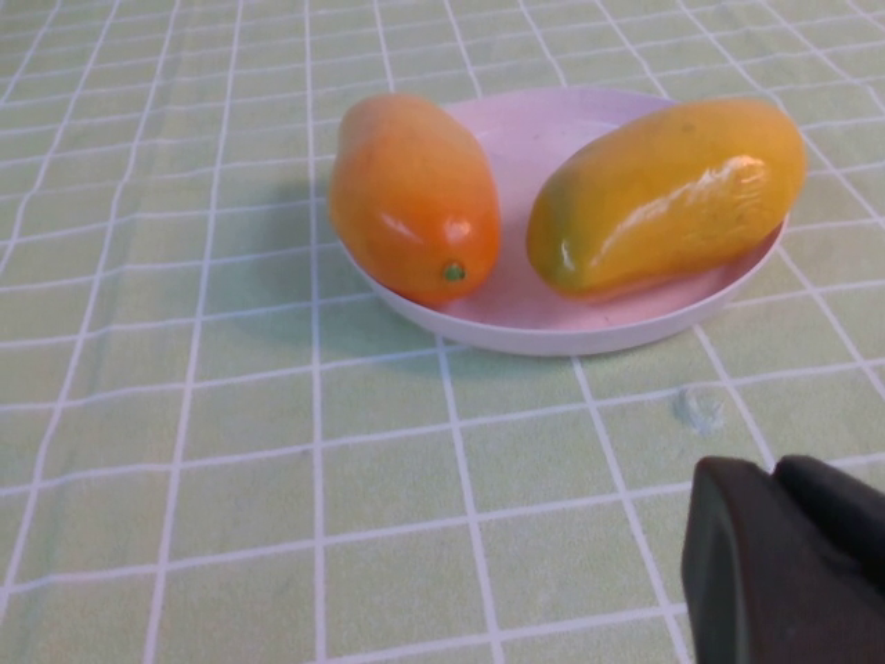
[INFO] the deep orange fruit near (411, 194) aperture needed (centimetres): 6
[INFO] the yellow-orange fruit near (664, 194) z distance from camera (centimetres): 28
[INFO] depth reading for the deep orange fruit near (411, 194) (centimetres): 29
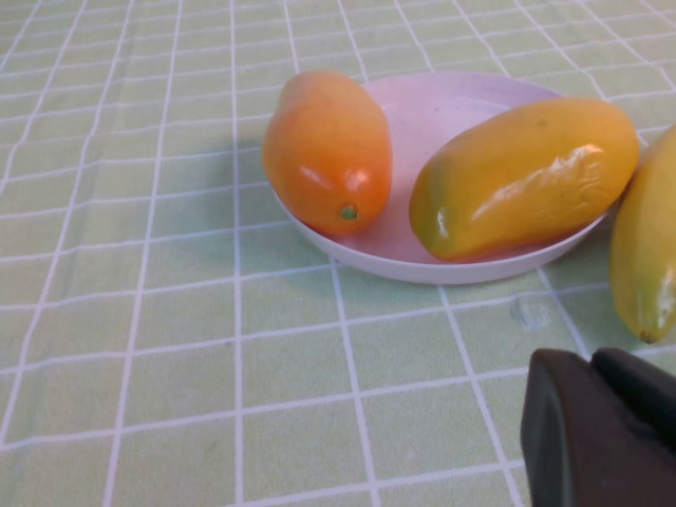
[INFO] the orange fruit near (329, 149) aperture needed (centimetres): 7
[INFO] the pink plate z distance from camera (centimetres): 41
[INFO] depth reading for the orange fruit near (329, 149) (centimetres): 29
